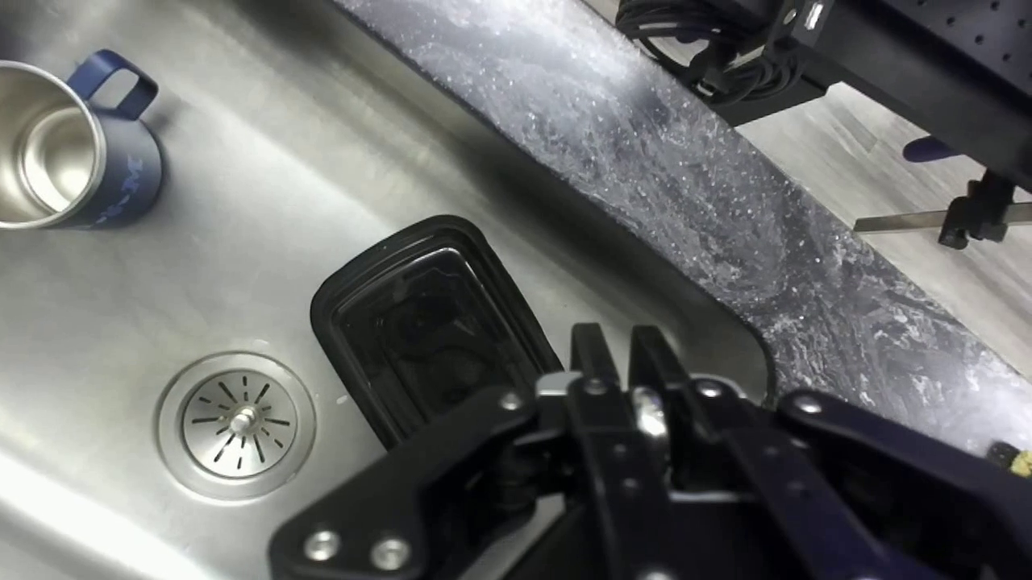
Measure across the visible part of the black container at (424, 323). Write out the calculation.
Real size ≈ 15.4 cm
Edge pixels: (345, 384), (514, 284)
Size in the image = √((514 - 345)² + (384 - 284)²) = 196 px
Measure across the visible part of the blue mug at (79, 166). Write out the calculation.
Real size ≈ 9.6 cm
Edge pixels: (78, 67), (81, 228)
Size in the image = √((81 - 78)² + (228 - 67)²) = 161 px
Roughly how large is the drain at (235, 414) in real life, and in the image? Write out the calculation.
Real size ≈ 11.8 cm
Edge pixels: (235, 353), (235, 498)
Size in the image = 498 - 353 = 145 px
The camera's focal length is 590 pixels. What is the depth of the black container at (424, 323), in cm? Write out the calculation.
Distance = focal length × real size / size in the image = 590 × 15.4 / 196 = 46.4 cm
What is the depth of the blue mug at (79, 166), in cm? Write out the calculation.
Distance = focal length × real size / size in the image = 590 × 9.6 / 161 = 35.2 cm
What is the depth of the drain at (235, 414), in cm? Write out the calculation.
Distance = focal length × real size / size in the image = 590 × 11.8 / 145 = 48.0 cm
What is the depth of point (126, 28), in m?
0.428
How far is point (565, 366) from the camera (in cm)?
50.5
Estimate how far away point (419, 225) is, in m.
0.472
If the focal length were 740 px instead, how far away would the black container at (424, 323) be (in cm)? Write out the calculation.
Distance = focal length × real size / size in the image = 740 × 15.4 / 196 = 58.1 cm
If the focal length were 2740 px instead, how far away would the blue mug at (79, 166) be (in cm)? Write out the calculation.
Distance = focal length × real size / size in the image = 2740 × 9.6 / 161 = 163.4 cm
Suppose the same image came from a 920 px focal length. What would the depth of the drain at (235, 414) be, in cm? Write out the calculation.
Distance = focal length × real size / size in the image = 920 × 11.8 / 145 = 74.9 cm
